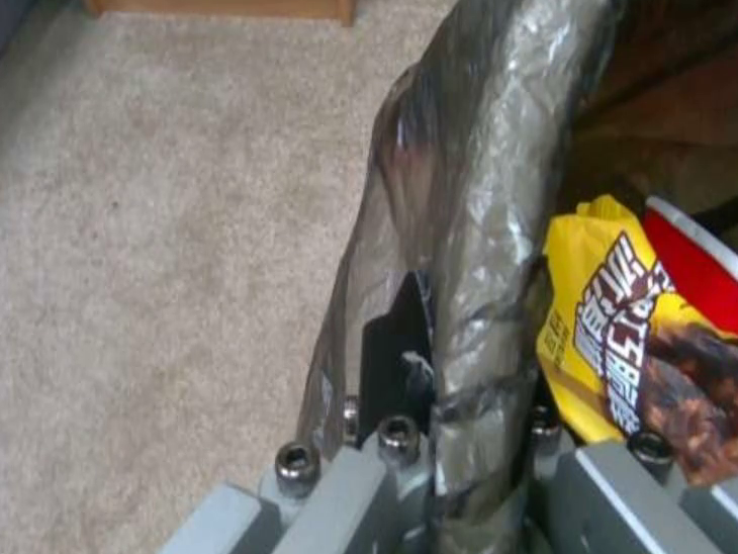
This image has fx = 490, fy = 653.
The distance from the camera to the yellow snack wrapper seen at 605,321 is 7 inches.
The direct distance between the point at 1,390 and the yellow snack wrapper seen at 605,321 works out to 20 inches.
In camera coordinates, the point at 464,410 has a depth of 4 inches.
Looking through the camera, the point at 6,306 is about 19 inches away.
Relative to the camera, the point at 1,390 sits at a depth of 18 inches.
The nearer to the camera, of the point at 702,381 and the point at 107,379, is the point at 702,381.
